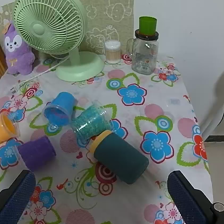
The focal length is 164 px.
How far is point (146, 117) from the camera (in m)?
0.413
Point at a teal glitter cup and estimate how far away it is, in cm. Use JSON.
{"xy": [91, 123], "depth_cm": 34.8}
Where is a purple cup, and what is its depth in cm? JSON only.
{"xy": [37, 152], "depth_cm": 31.5}
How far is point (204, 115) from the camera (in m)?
0.857
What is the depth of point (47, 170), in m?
0.350
